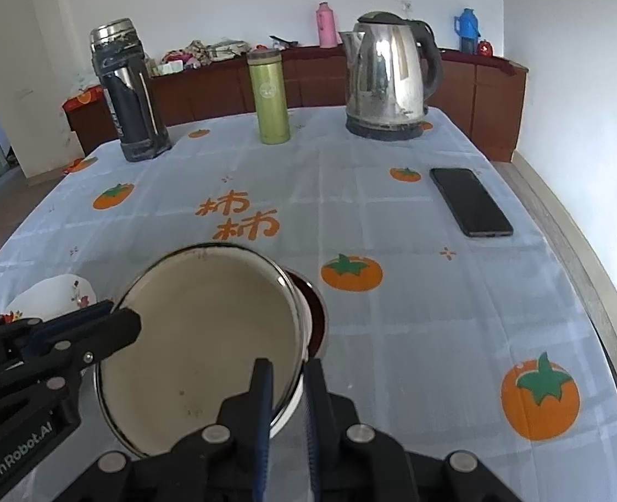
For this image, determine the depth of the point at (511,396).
~0.226 m
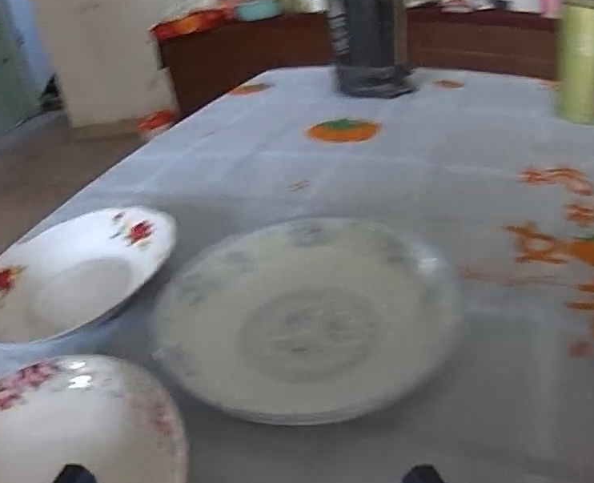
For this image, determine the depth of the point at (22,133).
~4.976 m
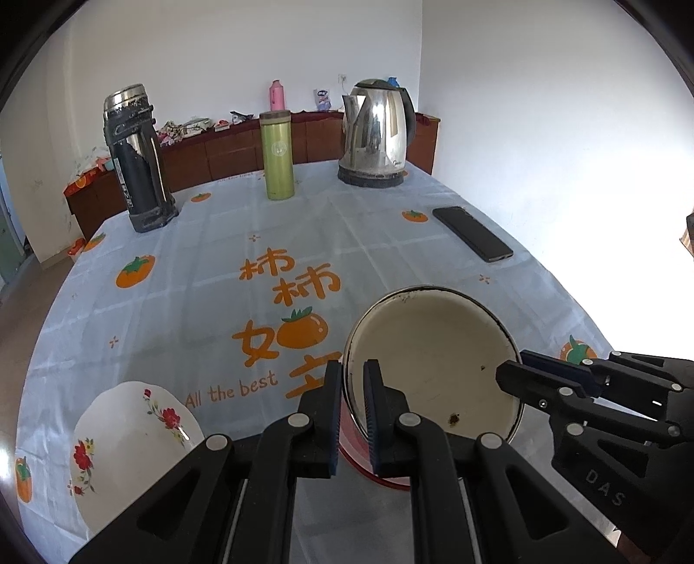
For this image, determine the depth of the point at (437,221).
~0.455 m
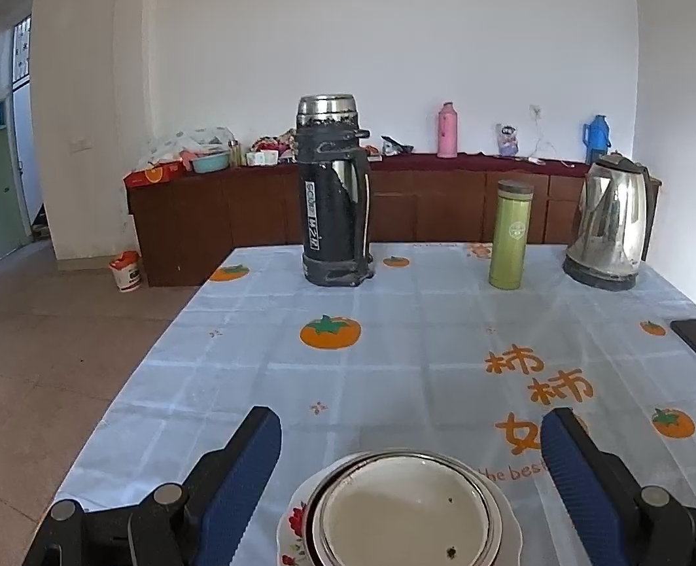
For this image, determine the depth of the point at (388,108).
~2.484 m
